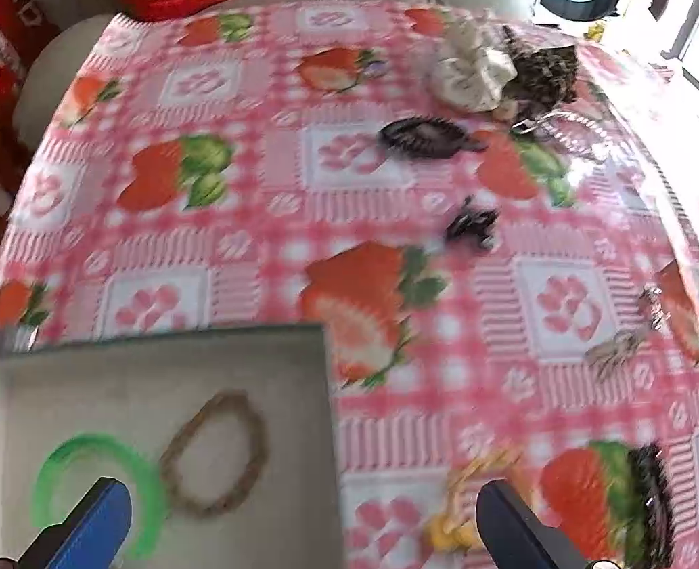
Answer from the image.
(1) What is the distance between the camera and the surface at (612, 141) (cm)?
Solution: 33.1
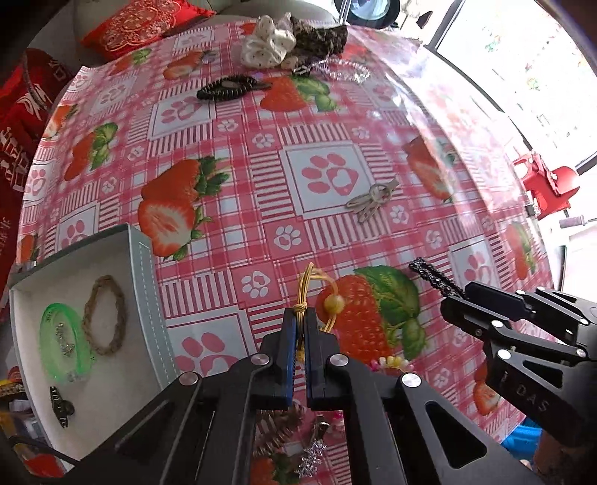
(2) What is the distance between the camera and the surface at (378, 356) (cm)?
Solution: 15.2
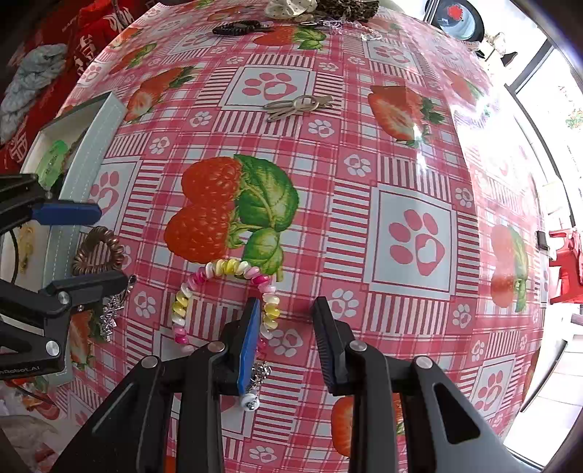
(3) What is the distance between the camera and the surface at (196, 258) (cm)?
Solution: 13.4
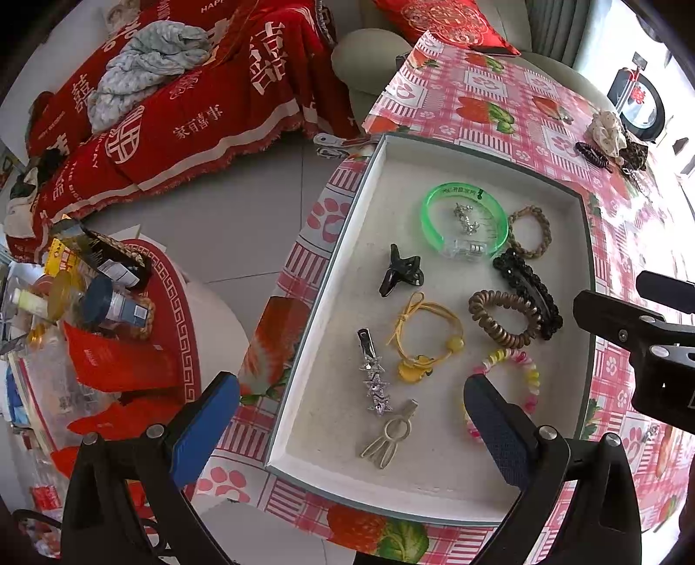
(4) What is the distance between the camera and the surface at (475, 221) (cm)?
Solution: 20.8
